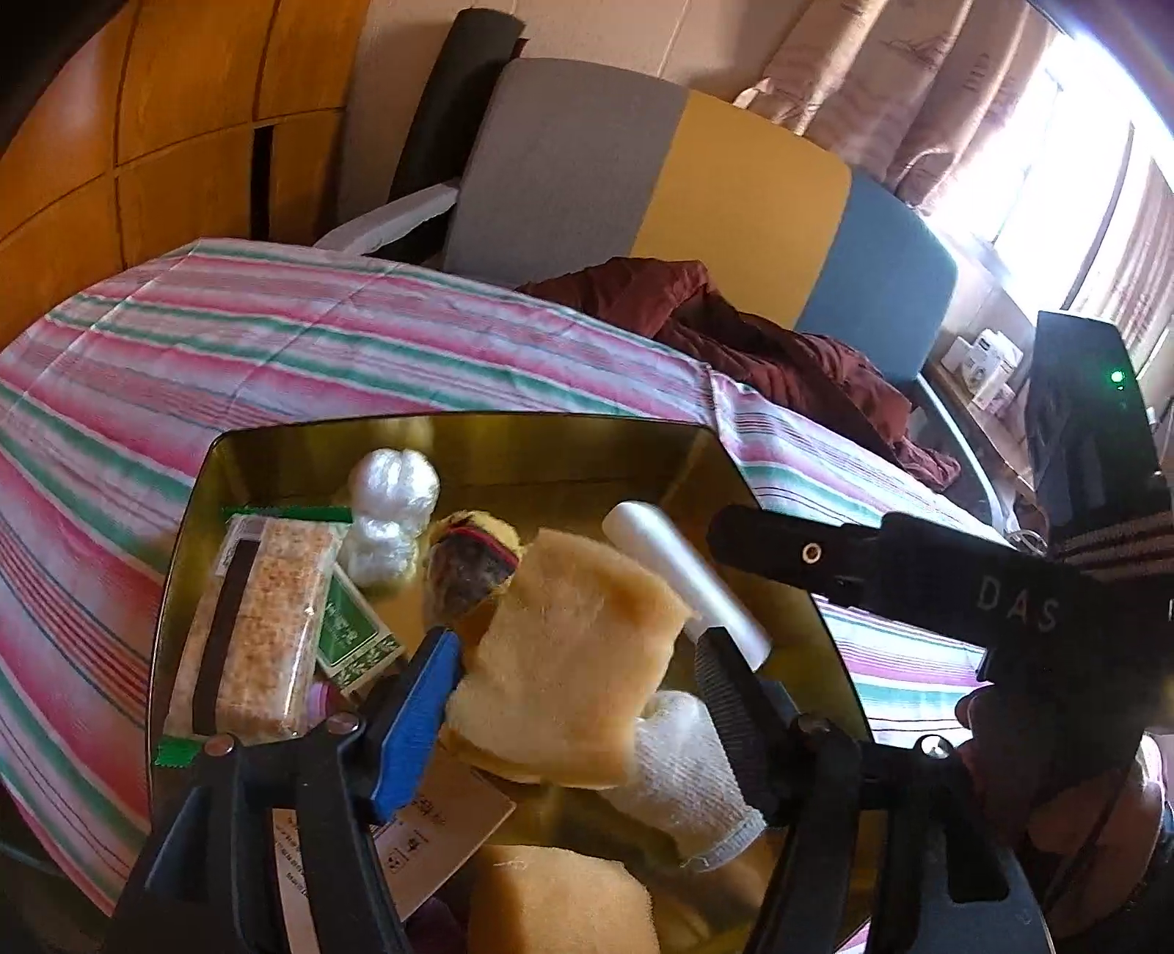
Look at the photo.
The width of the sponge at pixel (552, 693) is 1.9 in.
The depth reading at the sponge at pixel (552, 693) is 4.6 in.
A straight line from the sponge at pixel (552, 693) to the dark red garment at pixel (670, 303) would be 19.8 in long.
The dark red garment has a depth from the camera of 19.6 in.
